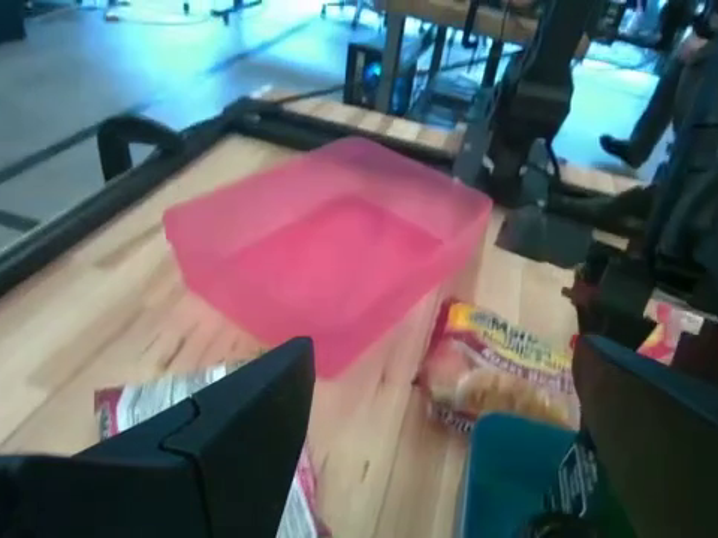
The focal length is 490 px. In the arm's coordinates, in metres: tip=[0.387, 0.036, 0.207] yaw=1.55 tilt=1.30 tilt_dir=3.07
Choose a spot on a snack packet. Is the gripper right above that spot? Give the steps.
Snack packet: pixel (127, 404)
Where the gripper would land: below the picture
Offset right in the picture ≈ -0.150 m
Offset up in the picture ≈ 0.106 m
Picture right, in the arm's axes = (cos(yaw), sin(yaw)) = (cos(1.55), sin(1.55)) = (0.021, 1.000)
Picture up, in the arm's axes = (-sin(yaw), cos(yaw)) = (-1.000, 0.021)
Move = offset right × picture right + offset up × picture up = -0.150 × (0.021, 1.000) + 0.106 × (-1.000, 0.021) = (-0.109, -0.148) m
New position = tip + move = (0.387, 0.036) + (-0.109, -0.148) = (0.278, -0.112) m
Length of the move = √((-0.109)² + (-0.148)²) = 0.184 m
Lined up (within 0.02 m)? 0.184 ≥ 0.02, so no
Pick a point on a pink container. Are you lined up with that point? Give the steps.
Pink container: pixel (320, 244)
Where the gripper would land: below the picture
Offset right in the picture ≈ -0.070 m
Offset up in the picture ≈ 0.339 m
Picture right, in the arm's axes = (cos(yaw), sin(yaw)) = (cos(1.55), sin(1.55)) = (0.021, 1.000)
Picture up, in the arm's axes = (-sin(yaw), cos(yaw)) = (-1.000, 0.021)
Move = offset right × picture right + offset up × picture up = -0.070 × (0.021, 1.000) + 0.339 × (-1.000, 0.021) = (-0.340, -0.063) m
New position = tip + move = (0.387, 0.036) + (-0.340, -0.063) = (0.047, -0.027) m
Length of the move = √((-0.340)² + (-0.063)²) = 0.346 m
Lined up (within 0.02 m)? 0.346 ≥ 0.02, so no
